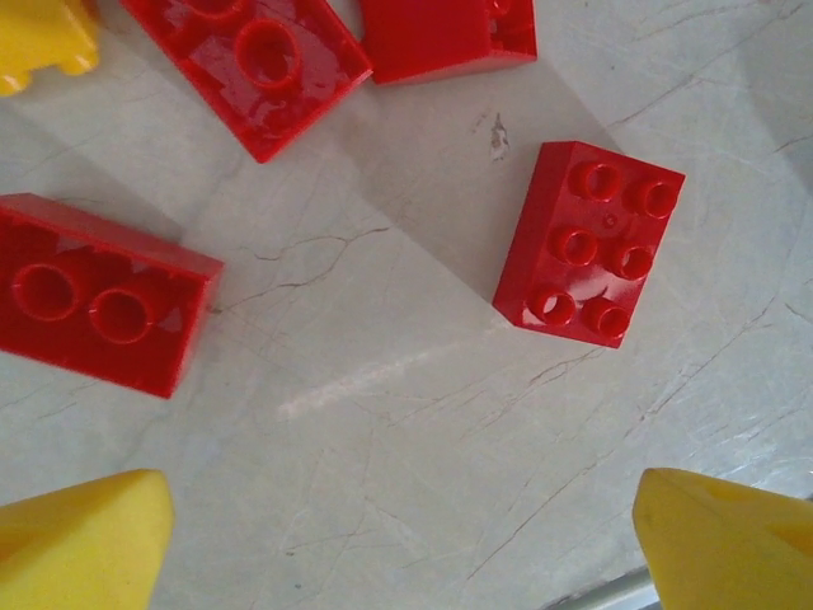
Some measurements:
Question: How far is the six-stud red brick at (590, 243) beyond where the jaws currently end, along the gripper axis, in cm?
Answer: 4.8 cm along the approach axis.

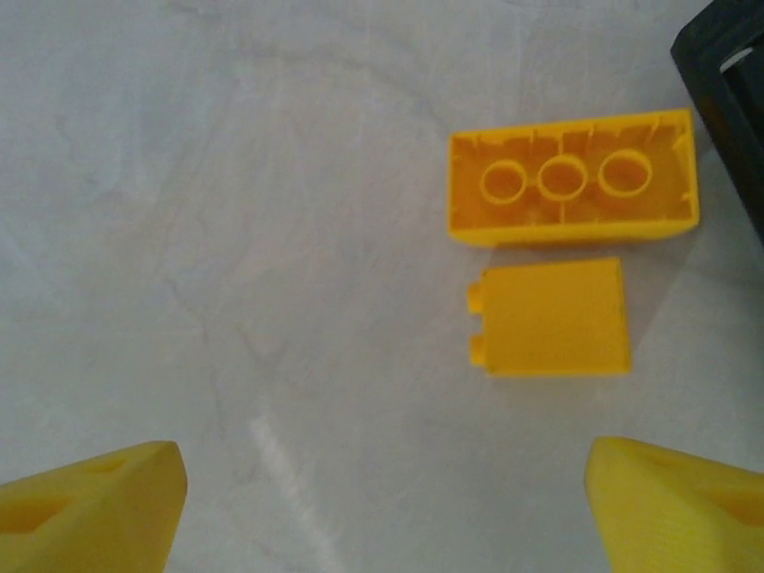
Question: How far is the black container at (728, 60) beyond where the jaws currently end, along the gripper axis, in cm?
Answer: 5.8 cm along the approach axis.

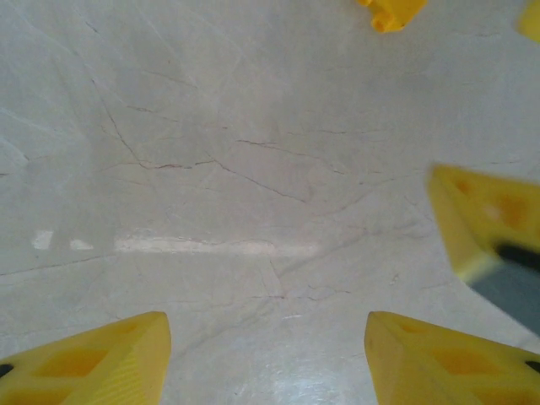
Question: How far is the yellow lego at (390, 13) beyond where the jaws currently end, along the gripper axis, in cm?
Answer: 11.0 cm along the approach axis.

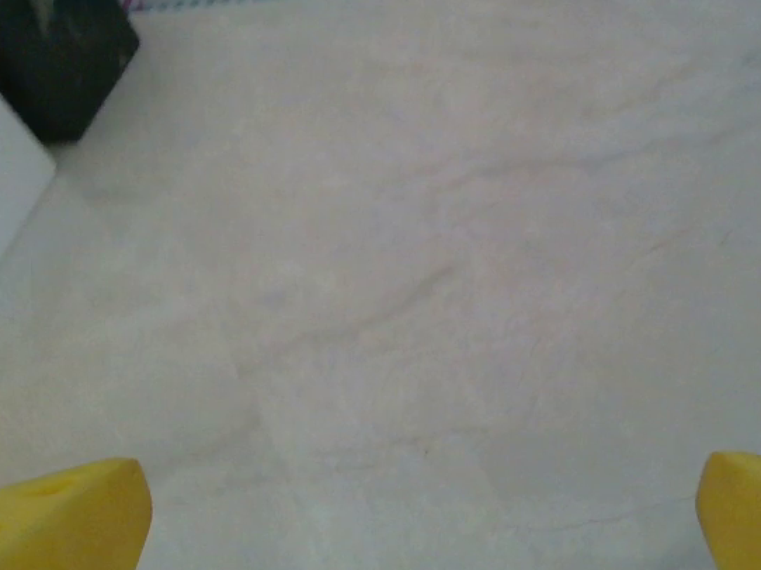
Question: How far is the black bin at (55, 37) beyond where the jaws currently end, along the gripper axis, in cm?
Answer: 24.0 cm along the approach axis.

